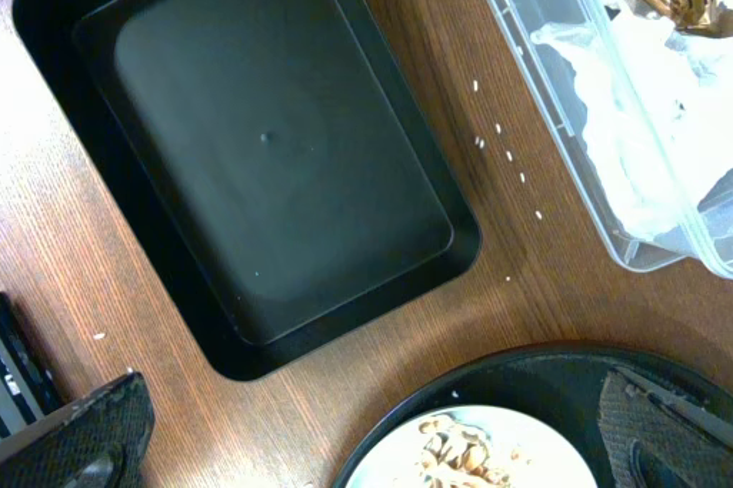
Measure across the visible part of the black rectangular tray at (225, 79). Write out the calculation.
Actual size ≈ 19.6 cm
Opposite edges: (112, 193), (390, 51)
Size in the image = √((390 − 112)² + (193 − 51)²) = 312 px
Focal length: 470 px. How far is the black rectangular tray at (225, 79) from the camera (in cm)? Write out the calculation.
Distance from the camera = focal length × actual size ÷ size in the image = 470 × 19.6 ÷ 312 = 29.5 cm
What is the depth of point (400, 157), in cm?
31.6
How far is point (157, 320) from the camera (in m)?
0.32
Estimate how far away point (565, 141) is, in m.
0.32
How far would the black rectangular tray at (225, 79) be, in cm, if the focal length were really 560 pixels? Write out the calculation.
Distance from the camera = focal length × actual size ÷ size in the image = 560 × 19.6 ÷ 312 = 35.2 cm
